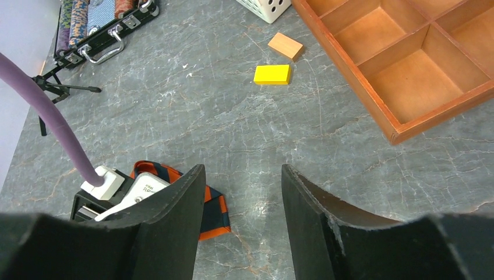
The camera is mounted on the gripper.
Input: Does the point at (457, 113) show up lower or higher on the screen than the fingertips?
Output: higher
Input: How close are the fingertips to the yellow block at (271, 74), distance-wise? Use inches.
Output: 9 in
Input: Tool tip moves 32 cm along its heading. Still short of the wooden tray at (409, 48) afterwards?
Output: no
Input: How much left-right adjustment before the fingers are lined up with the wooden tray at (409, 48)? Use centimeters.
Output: right 19 cm
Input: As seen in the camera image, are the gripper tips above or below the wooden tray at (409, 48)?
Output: below
